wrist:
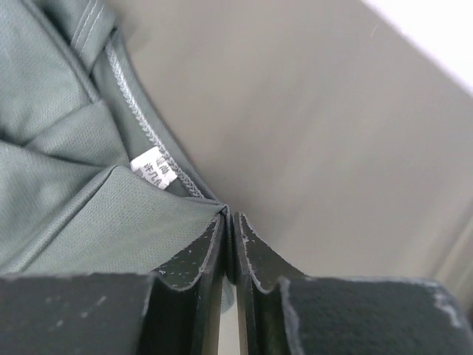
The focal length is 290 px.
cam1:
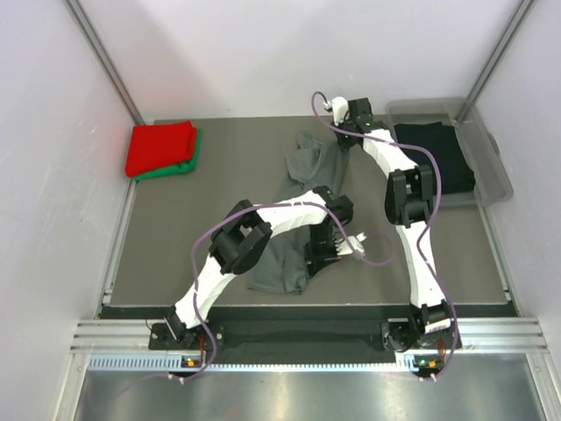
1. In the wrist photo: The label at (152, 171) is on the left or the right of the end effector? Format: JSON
{"result": "left"}
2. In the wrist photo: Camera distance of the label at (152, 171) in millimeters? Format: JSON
{"result_mm": 157}
